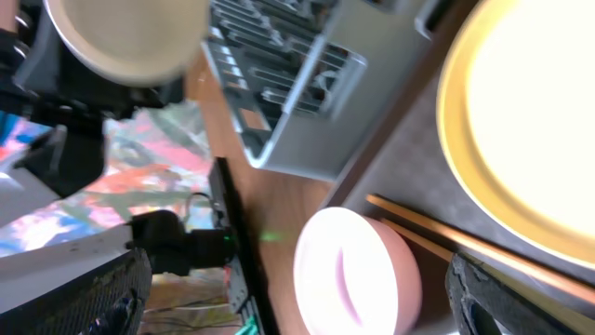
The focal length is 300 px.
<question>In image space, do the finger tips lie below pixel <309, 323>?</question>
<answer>No.</answer>
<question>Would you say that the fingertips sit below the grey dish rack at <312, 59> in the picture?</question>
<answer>Yes.</answer>
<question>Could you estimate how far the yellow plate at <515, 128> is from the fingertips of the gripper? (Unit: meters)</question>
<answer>0.178 m.</answer>
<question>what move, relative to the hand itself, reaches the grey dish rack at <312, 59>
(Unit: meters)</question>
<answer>0.012 m to the right, 0.051 m up, 0.160 m forward.</answer>
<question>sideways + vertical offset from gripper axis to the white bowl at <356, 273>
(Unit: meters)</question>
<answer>0.058 m to the right, 0.140 m down.</answer>
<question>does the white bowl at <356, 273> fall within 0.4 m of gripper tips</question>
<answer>Yes.</answer>
